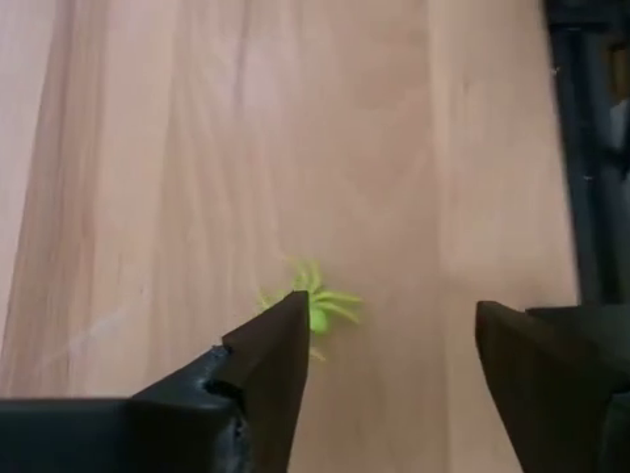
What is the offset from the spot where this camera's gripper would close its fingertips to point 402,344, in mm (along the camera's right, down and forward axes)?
(6, 10, 10)

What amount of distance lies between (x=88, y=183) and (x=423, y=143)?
106mm

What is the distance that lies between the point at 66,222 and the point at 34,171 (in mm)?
21

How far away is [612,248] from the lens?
118 mm

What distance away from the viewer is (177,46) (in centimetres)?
14.9

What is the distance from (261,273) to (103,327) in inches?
1.91

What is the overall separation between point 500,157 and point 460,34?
45 mm

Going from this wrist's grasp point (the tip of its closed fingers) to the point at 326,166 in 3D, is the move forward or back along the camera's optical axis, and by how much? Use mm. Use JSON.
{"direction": "forward", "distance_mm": 24}

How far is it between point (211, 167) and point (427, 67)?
0.251 ft

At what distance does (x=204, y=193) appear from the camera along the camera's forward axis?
5.29 inches

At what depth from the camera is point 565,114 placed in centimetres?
13.1

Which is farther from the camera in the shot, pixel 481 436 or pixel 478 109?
pixel 478 109

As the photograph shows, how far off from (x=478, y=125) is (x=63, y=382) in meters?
0.145

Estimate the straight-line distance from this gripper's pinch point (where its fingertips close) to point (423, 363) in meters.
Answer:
0.021

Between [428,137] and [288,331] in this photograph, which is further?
[428,137]

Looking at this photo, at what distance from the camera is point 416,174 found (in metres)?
0.129

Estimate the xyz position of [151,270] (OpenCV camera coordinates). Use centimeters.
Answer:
(-4.8, 1.0, 13.1)

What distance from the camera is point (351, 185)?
0.130 m

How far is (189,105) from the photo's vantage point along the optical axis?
142 millimetres

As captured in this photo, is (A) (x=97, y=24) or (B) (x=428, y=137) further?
(A) (x=97, y=24)

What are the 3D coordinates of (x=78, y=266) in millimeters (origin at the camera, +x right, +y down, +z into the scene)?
(-71, 9, 133)

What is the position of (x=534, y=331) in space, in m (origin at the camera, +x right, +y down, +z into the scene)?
(0.041, 0.018, 0.075)

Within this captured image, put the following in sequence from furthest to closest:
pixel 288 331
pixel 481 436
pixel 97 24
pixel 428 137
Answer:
pixel 97 24, pixel 428 137, pixel 481 436, pixel 288 331

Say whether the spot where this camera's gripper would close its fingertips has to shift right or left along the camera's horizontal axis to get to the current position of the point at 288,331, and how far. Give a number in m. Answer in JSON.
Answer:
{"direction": "left", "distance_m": 0.024}

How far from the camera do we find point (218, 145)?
13.8cm

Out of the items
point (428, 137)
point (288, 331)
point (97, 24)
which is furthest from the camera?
point (97, 24)

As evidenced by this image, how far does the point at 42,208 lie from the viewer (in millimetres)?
139
